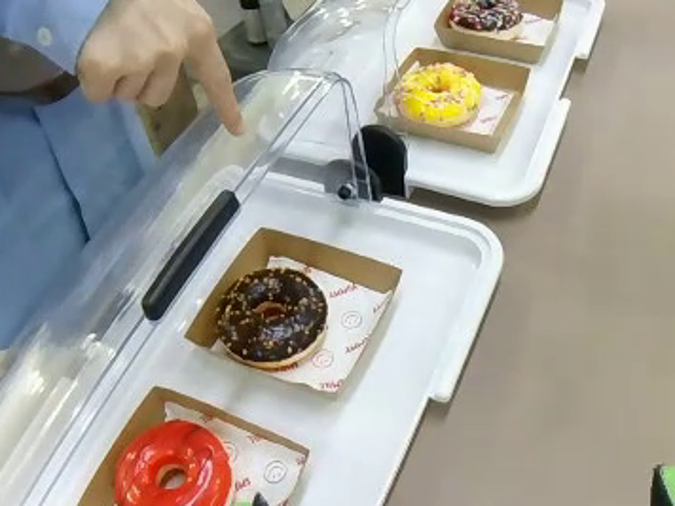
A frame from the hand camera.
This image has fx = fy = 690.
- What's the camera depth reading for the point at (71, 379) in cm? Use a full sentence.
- The depth of the point at (71, 379) is 35.7 centimeters.
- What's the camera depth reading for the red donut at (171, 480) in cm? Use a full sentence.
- The depth of the red donut at (171, 480) is 48.5 centimeters.
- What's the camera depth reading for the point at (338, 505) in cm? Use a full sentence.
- The depth of the point at (338, 505) is 47.4 centimeters.
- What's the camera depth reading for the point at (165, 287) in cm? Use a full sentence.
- The depth of the point at (165, 287) is 37.3 centimeters.
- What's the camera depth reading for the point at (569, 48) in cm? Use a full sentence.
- The depth of the point at (569, 48) is 80.1 centimeters.
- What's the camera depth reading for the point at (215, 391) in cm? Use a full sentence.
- The depth of the point at (215, 391) is 54.9 centimeters.
